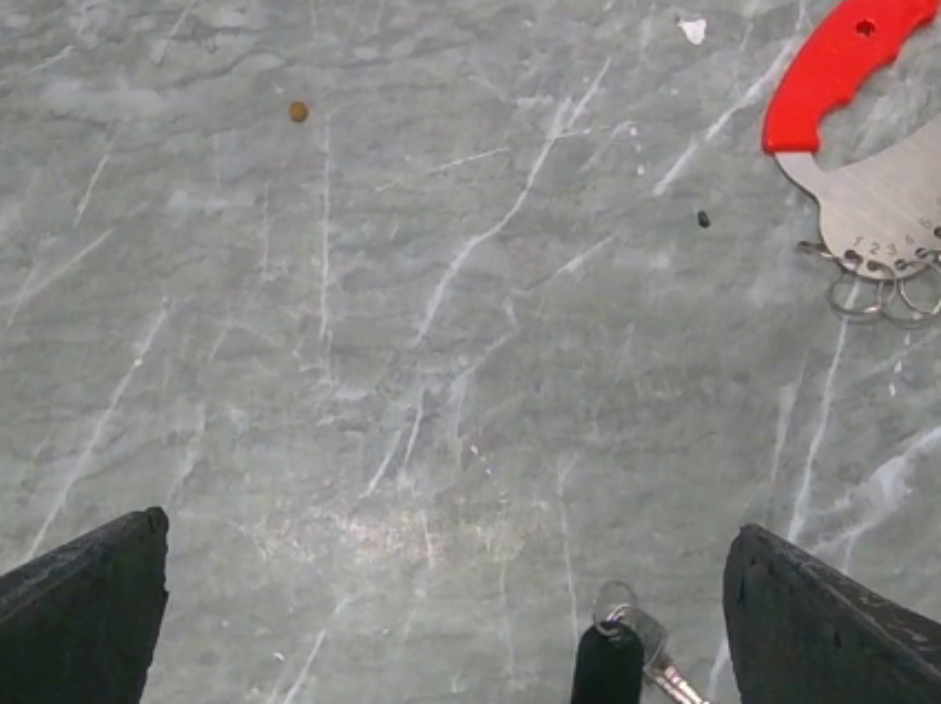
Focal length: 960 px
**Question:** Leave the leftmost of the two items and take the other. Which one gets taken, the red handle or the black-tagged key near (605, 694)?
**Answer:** the red handle

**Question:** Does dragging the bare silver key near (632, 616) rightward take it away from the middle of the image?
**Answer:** yes

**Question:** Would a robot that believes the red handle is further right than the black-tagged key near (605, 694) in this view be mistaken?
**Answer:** no

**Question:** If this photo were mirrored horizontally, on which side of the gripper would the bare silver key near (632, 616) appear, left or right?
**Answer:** left

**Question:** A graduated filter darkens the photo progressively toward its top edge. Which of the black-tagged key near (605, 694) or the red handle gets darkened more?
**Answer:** the red handle

